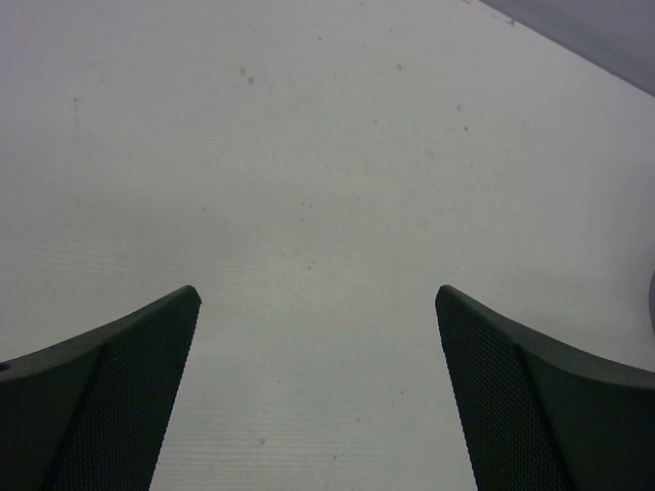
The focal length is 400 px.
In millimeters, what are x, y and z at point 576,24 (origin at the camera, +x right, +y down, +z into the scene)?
(370, -343, 602)

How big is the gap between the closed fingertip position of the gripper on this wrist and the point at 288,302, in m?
0.196

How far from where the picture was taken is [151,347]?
4.57 inches

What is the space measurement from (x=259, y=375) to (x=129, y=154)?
20.2cm

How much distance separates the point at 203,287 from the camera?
1.029ft

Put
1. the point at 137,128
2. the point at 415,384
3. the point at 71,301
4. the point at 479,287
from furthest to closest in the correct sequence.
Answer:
the point at 479,287 → the point at 415,384 → the point at 137,128 → the point at 71,301

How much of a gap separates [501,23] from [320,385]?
0.542 meters

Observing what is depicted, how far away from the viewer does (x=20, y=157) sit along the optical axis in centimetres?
27.9

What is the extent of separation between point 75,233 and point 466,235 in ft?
1.211

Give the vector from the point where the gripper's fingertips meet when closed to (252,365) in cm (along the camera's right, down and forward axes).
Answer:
(-5.7, 6.9, 17.0)

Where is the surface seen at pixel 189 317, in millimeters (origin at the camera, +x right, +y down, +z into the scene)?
(-53, 25, 146)

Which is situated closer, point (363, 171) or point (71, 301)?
point (71, 301)

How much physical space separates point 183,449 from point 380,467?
167mm

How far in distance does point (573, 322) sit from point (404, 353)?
0.257 m

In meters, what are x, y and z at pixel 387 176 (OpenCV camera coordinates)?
(0.055, -0.075, 0.413)

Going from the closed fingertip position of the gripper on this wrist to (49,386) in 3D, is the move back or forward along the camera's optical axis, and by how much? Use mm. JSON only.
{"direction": "back", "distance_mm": 73}

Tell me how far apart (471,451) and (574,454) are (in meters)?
0.057

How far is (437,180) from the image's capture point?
0.442 metres

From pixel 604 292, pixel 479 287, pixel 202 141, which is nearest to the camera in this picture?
pixel 202 141

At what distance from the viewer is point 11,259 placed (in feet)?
0.869

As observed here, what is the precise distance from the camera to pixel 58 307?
27.0cm

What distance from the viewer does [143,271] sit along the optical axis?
29.8cm

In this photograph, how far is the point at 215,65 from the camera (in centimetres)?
35.6

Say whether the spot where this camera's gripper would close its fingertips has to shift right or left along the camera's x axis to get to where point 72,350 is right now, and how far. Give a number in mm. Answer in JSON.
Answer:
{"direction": "left", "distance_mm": 52}

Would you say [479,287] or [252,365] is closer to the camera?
[252,365]

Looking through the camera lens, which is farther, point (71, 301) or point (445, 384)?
point (445, 384)

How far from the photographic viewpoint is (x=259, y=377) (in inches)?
12.52
